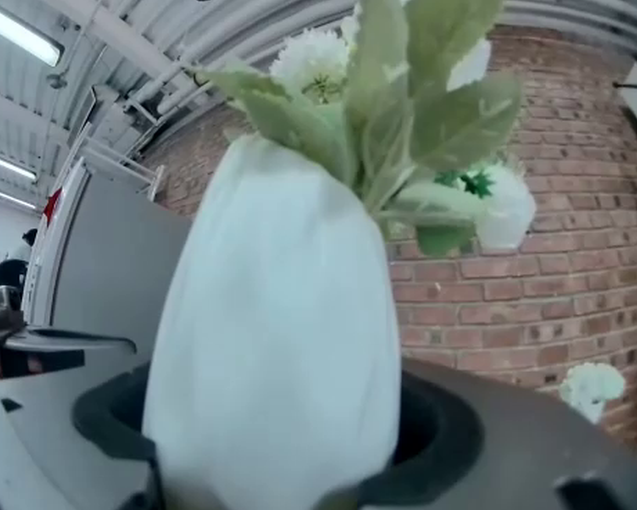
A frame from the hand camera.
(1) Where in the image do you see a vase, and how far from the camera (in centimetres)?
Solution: column 281, row 334, 5.6 centimeters
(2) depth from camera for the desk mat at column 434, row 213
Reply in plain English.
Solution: I don't see the desk mat anywhere in the frame.
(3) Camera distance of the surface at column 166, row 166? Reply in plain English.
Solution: 123.2 centimeters.
